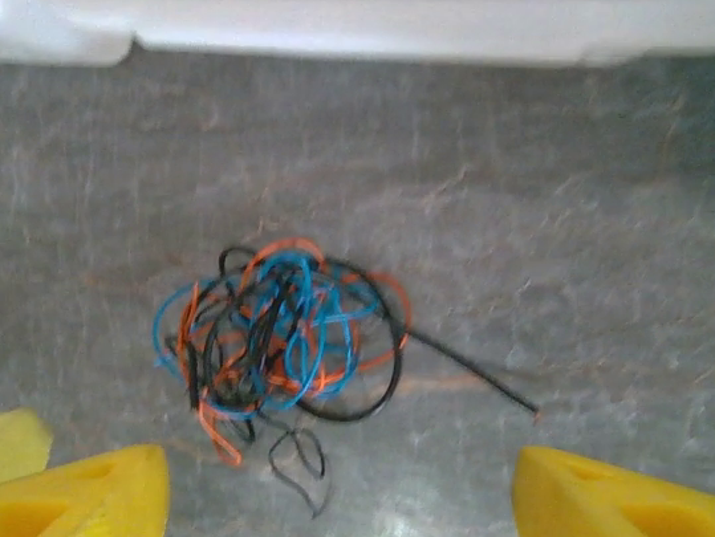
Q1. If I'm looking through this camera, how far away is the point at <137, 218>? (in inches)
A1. 11.7 in

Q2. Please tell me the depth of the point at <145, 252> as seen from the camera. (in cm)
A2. 29.5 cm

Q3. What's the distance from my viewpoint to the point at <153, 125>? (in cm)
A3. 29.8 cm

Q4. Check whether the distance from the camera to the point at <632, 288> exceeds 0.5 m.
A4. Nope

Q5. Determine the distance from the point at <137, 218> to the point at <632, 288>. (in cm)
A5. 25.8 cm

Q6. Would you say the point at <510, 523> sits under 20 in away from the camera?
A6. Yep

